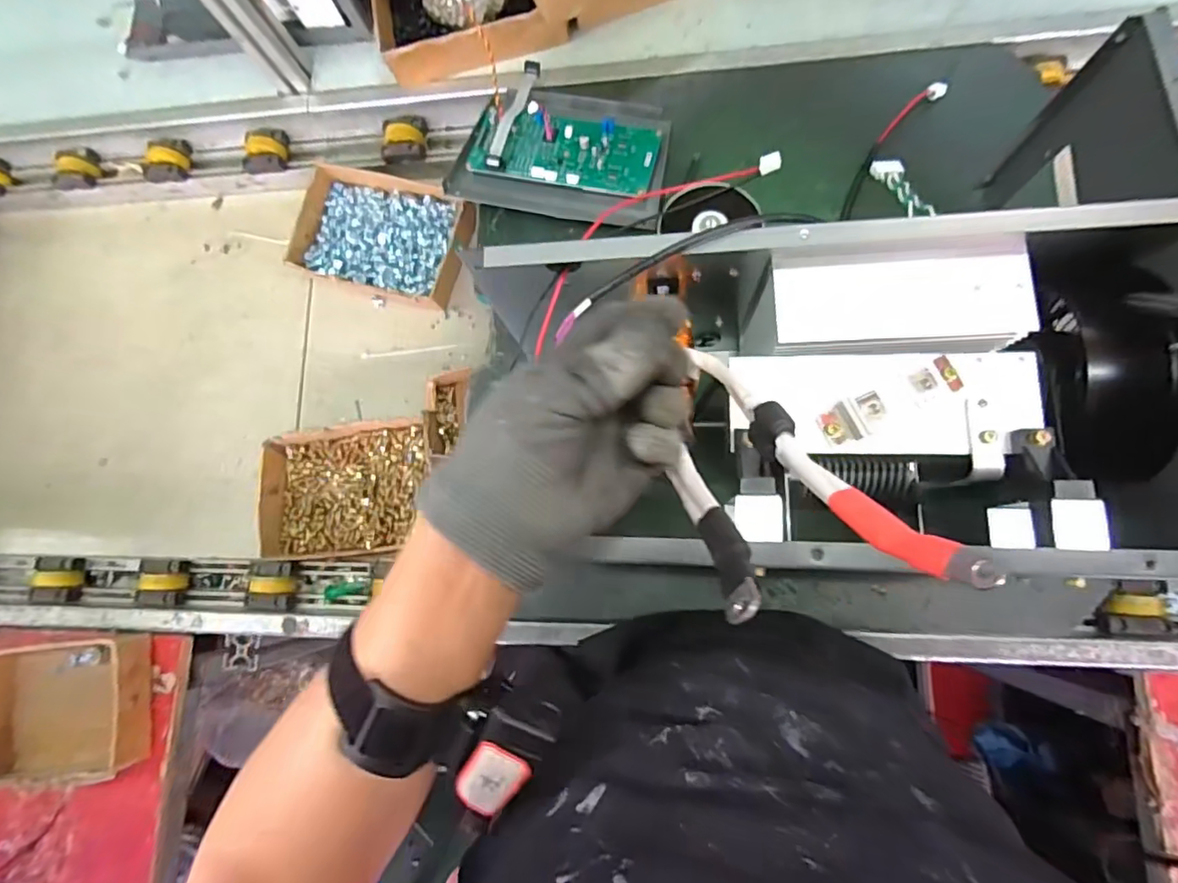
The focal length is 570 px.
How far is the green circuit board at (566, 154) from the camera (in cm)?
61.4
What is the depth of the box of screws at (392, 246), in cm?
73.6
